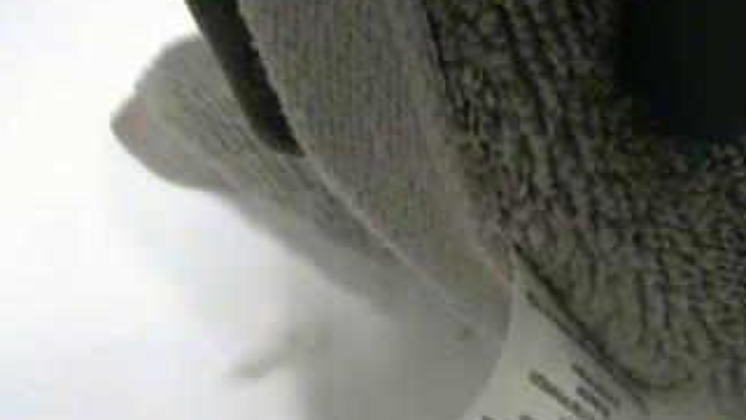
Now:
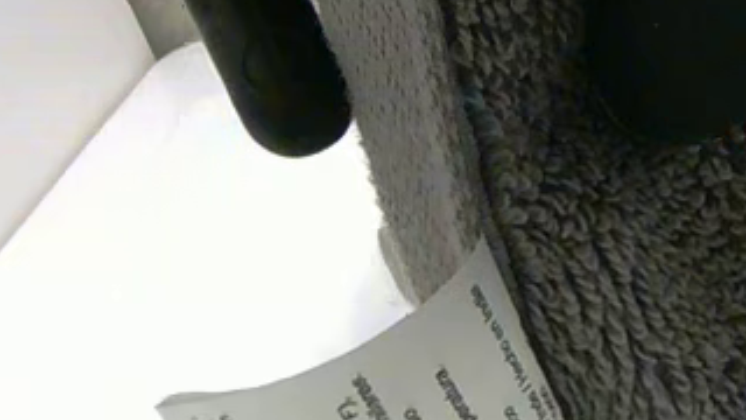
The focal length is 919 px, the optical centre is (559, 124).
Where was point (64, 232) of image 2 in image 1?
out of view
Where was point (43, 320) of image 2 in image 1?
out of view
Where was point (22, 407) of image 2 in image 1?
out of view
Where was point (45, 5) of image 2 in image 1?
out of view
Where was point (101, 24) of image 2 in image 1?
out of view
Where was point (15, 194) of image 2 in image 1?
out of view
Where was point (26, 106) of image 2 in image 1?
out of view
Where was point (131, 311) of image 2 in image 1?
out of view
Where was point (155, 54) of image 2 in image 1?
out of view
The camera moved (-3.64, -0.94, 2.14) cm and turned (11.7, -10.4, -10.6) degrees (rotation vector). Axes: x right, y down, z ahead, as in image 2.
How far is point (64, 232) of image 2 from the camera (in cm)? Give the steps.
Same point in image 1: out of view, so can't triangulate
Depth ≈ 44.6 cm
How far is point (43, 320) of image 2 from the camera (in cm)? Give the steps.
Same point in image 1: out of view, so can't triangulate
Depth ≈ 39.0 cm
